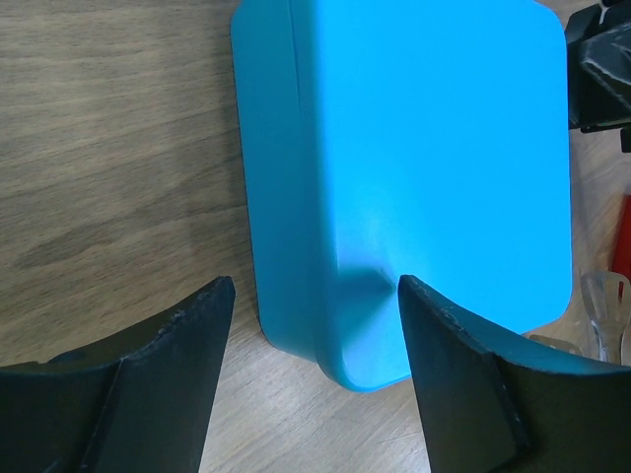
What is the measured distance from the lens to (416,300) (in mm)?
123

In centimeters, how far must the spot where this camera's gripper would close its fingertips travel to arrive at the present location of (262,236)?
3.9

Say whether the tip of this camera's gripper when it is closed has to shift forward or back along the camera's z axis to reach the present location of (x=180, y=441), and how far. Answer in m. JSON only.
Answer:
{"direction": "back", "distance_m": 0.056}

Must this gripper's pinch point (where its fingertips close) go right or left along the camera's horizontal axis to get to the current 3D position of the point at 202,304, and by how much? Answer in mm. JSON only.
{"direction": "left", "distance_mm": 32}

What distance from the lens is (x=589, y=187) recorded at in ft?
1.471

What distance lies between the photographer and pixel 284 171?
155 mm

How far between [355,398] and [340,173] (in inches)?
5.65

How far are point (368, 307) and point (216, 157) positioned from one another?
3.88 inches

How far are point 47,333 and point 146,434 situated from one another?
0.091m

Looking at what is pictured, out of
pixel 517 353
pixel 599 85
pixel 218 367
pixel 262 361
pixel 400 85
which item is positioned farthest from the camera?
pixel 599 85

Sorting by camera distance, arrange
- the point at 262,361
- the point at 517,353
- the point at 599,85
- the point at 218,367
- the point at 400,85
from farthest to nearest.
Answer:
the point at 599,85
the point at 262,361
the point at 400,85
the point at 218,367
the point at 517,353

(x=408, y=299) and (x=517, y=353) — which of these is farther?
(x=408, y=299)

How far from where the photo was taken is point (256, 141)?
17.0 centimetres

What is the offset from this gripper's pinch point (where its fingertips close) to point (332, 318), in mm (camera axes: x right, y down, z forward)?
(8, 12, -8)

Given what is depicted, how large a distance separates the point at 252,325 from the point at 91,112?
0.115 metres

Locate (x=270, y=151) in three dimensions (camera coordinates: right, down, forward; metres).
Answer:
(-0.020, -0.037, 0.162)

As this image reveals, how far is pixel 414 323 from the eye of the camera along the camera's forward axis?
4.99 inches

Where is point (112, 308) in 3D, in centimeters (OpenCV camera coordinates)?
(-8.1, 2.8, 15.1)

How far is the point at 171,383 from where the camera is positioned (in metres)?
0.088

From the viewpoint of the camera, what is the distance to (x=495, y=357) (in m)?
0.071

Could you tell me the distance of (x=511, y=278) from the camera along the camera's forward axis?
195mm

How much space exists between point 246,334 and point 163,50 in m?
0.135

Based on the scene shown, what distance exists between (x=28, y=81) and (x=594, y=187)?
54.6cm

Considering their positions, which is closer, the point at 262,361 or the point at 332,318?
the point at 332,318

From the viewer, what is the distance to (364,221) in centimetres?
14.5

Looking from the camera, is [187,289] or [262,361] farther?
[262,361]

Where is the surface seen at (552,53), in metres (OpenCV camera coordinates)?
(0.137, -0.108, 0.220)
